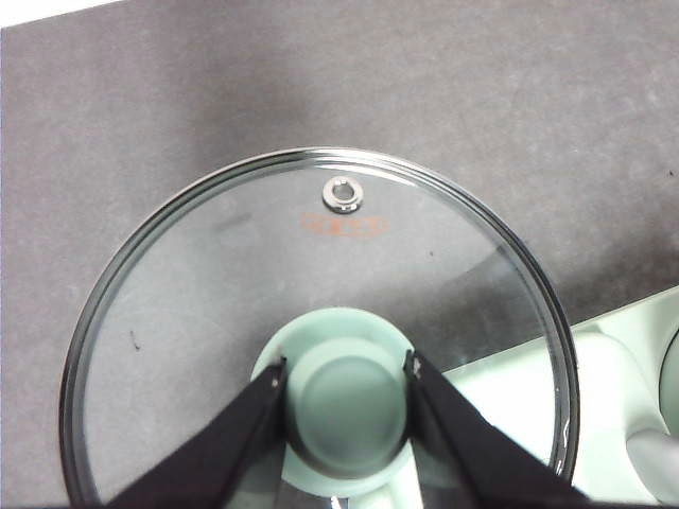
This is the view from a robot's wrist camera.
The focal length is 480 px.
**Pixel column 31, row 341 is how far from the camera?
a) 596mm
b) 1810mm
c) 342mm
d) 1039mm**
c)

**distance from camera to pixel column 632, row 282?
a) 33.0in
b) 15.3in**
b)

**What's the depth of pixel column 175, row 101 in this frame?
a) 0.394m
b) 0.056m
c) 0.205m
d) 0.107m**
a)

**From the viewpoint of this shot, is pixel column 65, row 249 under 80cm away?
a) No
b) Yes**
b)

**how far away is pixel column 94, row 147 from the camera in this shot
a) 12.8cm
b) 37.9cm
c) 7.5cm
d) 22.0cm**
b)

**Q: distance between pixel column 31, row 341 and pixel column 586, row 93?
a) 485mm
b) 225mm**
a)

